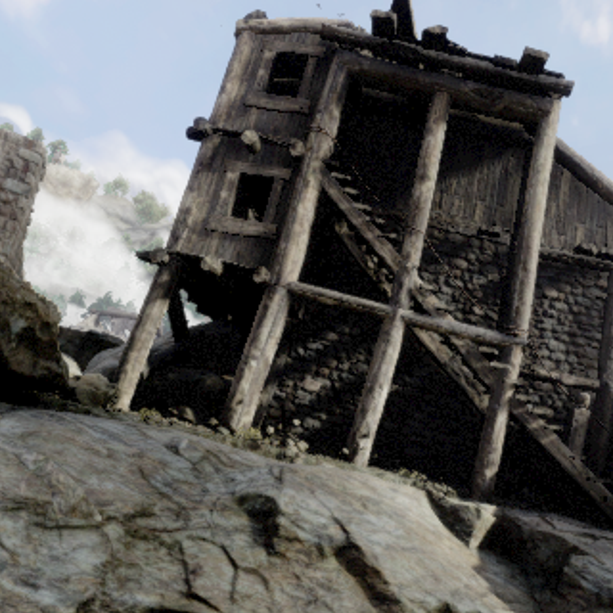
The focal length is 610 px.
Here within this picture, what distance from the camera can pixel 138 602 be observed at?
589 centimetres

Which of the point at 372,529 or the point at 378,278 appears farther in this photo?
the point at 378,278

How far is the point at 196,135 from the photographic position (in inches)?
529

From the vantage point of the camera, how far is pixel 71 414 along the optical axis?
809cm

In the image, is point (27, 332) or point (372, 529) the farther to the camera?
point (27, 332)

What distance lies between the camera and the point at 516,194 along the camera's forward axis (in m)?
14.5

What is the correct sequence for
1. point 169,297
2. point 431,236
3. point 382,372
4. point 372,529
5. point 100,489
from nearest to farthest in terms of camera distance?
1. point 100,489
2. point 372,529
3. point 382,372
4. point 169,297
5. point 431,236

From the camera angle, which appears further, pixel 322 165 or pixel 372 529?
pixel 322 165

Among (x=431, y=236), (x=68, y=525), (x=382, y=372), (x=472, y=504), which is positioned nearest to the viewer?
(x=68, y=525)

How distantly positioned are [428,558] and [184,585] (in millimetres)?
3106

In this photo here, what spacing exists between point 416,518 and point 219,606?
137 inches

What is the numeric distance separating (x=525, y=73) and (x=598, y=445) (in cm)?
795

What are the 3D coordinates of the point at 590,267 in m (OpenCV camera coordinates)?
(6.66, -0.91, 13.76)

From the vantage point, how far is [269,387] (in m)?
13.7

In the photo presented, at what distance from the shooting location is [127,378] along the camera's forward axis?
1193cm

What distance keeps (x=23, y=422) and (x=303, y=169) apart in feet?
24.5

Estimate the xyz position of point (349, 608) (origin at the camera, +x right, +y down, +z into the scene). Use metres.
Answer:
(0.48, 3.26, 6.33)

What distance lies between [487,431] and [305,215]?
5.48m

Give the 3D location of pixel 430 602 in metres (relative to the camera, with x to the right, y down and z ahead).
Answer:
(1.44, 3.43, 6.68)

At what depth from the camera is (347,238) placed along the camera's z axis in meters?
14.4

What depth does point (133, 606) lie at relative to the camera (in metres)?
5.85

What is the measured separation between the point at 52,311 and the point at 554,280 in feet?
34.7

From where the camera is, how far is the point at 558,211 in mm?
14250
